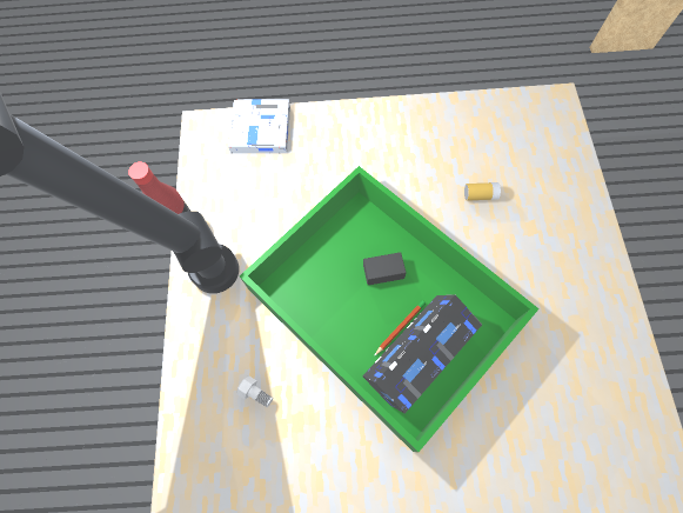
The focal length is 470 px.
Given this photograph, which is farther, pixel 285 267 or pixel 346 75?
pixel 346 75

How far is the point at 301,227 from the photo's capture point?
0.84 m

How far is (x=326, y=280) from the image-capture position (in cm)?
87.1

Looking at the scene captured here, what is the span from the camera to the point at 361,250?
0.89 meters

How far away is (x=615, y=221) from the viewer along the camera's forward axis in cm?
90.6

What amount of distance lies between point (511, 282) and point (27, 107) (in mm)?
2065

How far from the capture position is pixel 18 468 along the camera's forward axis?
1.43 metres

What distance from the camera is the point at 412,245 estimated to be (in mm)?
894

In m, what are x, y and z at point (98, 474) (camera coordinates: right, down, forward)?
(-0.740, 0.662, 1.414)

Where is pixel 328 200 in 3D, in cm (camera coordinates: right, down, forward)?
(-2.4, -10.1, 85.2)

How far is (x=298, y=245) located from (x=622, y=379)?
0.60 meters

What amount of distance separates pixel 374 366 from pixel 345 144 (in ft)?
1.54

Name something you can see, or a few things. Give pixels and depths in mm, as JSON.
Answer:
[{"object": "box", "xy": [259, 127], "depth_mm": 975}, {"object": "pencil", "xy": [401, 326], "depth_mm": 827}, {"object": "block", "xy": [383, 268], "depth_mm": 841}]

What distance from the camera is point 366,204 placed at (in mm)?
929

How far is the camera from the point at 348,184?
0.87 m

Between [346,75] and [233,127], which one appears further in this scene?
[346,75]

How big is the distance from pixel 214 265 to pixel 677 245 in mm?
1620
